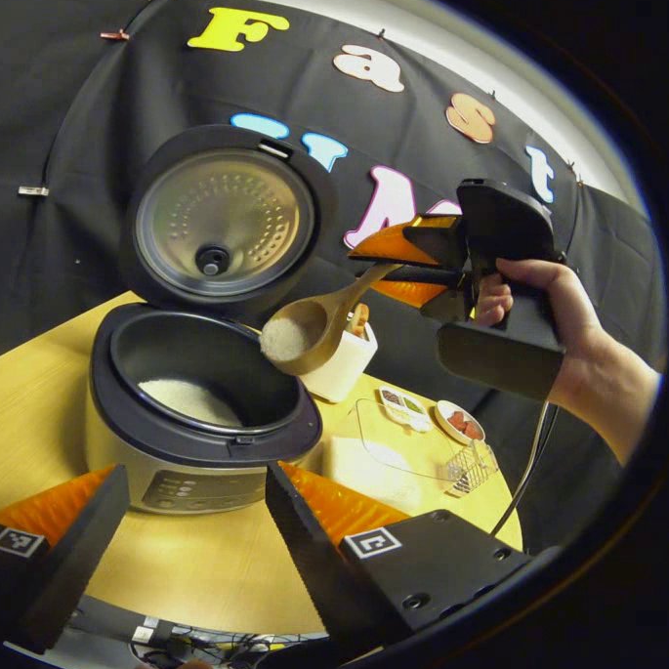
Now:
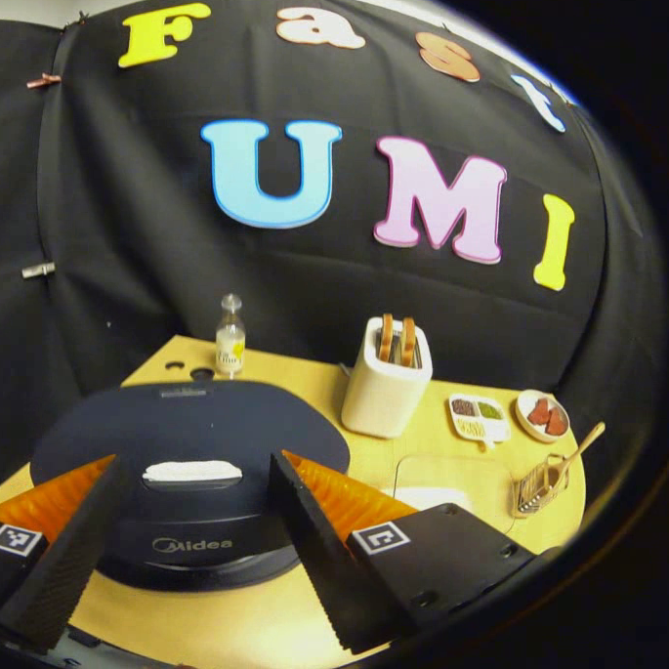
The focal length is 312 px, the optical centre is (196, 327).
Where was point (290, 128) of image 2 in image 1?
[306, 137]
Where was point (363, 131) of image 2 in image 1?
[364, 156]
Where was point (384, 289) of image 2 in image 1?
[339, 287]
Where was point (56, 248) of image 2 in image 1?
[56, 177]
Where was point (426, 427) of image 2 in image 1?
[360, 402]
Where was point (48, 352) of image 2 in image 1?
[8, 275]
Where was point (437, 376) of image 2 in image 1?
[368, 369]
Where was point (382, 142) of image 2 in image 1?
[376, 168]
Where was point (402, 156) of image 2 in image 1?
[388, 184]
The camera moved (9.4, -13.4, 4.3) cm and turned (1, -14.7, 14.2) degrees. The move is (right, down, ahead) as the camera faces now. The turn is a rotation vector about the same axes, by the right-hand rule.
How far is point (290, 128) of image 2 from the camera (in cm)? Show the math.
Match in image 1: (306, 137)
Lens distortion: too large to triangulate
Estimated depth: about 57.0 cm
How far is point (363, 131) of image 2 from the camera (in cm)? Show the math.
Match in image 1: (364, 156)
Lens distortion: too large to triangulate
Estimated depth: about 50.5 cm
